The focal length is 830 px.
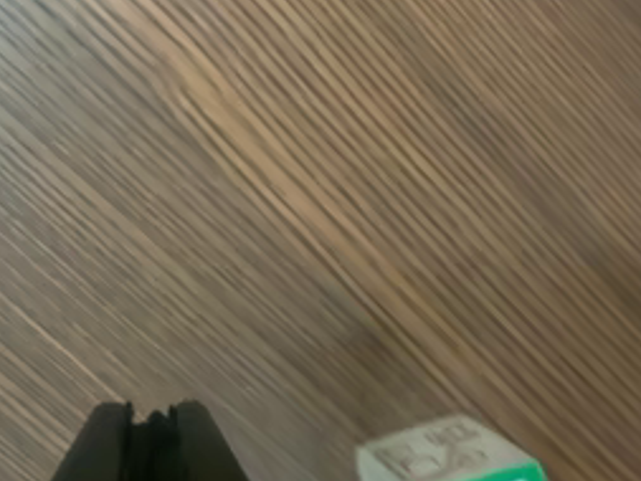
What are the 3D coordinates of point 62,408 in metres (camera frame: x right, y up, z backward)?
(-0.059, -0.038, -0.184)

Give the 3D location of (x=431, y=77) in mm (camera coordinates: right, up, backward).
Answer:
(26, 40, -205)

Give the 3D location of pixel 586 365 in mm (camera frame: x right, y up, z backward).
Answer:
(64, -30, -226)

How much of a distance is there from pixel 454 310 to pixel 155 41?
97 mm

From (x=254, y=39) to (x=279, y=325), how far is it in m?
0.067

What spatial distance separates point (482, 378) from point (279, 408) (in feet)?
0.169

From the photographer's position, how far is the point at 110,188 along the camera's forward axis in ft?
0.598

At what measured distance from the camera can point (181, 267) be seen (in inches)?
7.46

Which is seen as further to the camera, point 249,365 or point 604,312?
point 604,312

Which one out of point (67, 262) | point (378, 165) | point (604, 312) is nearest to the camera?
point (67, 262)

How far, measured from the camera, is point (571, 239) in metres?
0.221

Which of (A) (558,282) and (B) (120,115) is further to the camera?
(A) (558,282)

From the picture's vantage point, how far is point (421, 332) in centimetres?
21.0

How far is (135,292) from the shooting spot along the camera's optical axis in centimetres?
18.6

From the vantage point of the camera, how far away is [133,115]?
182mm

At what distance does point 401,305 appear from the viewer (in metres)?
0.208

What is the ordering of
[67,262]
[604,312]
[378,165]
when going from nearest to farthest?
[67,262] → [378,165] → [604,312]

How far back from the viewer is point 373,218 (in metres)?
0.204

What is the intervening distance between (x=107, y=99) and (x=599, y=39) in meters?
0.124

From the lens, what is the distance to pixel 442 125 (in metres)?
0.207

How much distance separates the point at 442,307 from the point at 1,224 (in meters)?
0.107

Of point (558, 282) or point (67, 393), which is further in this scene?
point (558, 282)

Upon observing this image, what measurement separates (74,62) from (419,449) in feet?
0.385
